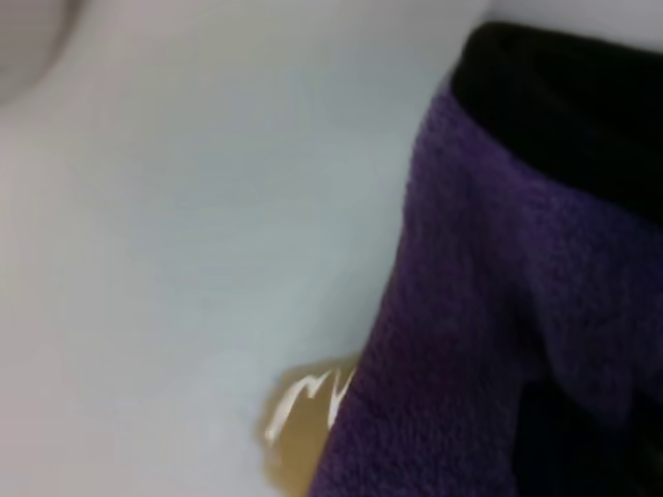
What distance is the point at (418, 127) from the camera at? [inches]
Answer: 4.8 inches or so.
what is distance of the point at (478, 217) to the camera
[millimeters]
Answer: Around 122 millimeters.
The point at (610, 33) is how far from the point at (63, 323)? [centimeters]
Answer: approx 12.5 centimeters
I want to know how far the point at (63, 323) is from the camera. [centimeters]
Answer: 14.2 centimeters from the camera.
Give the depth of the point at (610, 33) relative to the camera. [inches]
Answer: Its depth is about 4.4 inches.
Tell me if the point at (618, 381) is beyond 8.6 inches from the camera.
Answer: No.
